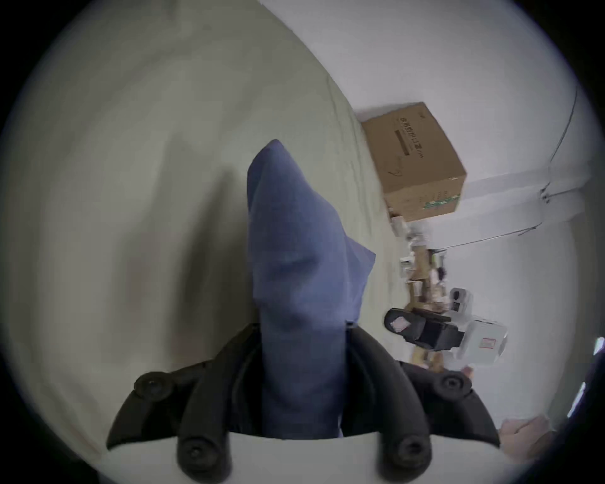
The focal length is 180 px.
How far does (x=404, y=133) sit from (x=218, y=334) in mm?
1235

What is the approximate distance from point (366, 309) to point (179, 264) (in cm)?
32.8

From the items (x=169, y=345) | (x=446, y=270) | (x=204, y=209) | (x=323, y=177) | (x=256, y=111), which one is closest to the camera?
(x=169, y=345)

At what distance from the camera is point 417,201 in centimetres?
91.0

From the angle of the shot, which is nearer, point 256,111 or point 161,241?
point 161,241

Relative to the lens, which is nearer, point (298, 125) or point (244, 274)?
point (244, 274)

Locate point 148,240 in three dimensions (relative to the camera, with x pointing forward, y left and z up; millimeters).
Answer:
(75, 85, 1)

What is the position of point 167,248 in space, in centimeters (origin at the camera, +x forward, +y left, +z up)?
(8.4, 7.7, -0.3)

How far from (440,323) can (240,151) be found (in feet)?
0.99

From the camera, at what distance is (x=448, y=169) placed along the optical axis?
26.28 inches

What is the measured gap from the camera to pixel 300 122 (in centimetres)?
24.4

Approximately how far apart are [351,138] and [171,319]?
653 mm

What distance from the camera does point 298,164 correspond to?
0.21m

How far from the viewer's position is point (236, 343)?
7.2 cm

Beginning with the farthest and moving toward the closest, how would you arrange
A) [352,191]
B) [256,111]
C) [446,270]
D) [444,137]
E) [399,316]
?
[446,270], [444,137], [352,191], [399,316], [256,111]

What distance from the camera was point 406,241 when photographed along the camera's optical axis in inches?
40.59

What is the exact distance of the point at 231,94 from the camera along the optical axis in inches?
5.25

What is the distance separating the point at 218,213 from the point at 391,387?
135 millimetres

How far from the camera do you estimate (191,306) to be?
89 millimetres

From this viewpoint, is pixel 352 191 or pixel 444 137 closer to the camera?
pixel 352 191

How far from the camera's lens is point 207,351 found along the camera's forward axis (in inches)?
3.51

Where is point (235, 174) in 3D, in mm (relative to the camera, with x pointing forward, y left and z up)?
(132, 54, 56)

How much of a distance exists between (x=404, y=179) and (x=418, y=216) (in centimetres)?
43.6
